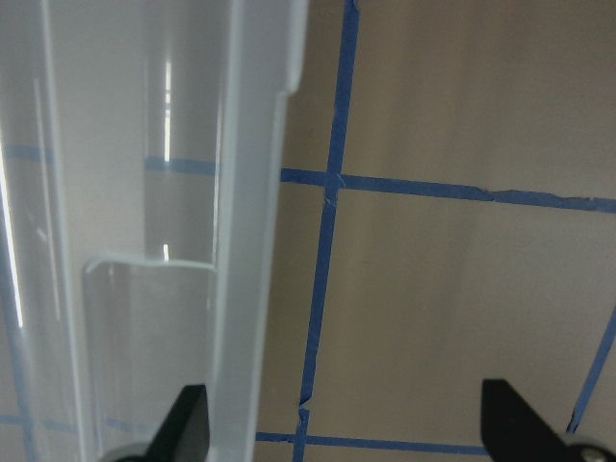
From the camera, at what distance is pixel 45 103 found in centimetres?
29.4

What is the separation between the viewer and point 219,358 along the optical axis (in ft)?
1.211

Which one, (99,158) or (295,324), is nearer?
(99,158)

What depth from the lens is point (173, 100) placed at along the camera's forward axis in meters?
0.295

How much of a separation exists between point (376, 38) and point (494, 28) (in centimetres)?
7.4

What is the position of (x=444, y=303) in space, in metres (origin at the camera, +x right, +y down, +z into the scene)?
(0.106, 0.057, 0.353)

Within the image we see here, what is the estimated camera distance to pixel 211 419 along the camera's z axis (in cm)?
39.2

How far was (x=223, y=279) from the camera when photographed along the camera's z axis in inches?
13.49

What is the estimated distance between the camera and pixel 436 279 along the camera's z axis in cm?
34.5

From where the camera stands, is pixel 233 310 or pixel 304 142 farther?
pixel 233 310

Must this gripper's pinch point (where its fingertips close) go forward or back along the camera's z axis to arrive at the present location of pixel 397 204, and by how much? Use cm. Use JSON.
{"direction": "forward", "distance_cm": 16.3}

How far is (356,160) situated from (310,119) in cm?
4.2

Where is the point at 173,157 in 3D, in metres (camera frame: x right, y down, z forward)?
(-0.094, -0.051, 0.308)

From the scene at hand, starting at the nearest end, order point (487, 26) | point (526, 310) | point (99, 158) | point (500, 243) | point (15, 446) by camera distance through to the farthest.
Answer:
point (487, 26), point (99, 158), point (500, 243), point (526, 310), point (15, 446)

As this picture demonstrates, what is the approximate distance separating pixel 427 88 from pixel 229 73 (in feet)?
0.425

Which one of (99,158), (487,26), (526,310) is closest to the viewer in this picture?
(487,26)

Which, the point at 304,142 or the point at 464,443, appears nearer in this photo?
the point at 304,142

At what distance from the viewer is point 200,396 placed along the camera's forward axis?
0.446 ft

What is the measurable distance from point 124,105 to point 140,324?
17.0 centimetres

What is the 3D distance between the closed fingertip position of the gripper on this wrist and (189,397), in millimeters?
55

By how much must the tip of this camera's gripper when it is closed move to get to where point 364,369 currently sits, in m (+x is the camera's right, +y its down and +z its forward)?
(0.034, 0.058, 0.215)

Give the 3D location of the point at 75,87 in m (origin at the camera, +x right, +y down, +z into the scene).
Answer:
(-0.153, -0.094, 0.291)

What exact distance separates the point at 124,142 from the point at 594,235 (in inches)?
13.59

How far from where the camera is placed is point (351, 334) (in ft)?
1.189

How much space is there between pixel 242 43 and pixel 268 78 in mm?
26

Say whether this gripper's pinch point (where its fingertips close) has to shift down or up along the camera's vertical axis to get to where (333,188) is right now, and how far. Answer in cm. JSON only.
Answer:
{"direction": "up", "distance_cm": 8.8}

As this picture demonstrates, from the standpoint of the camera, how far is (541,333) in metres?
0.364
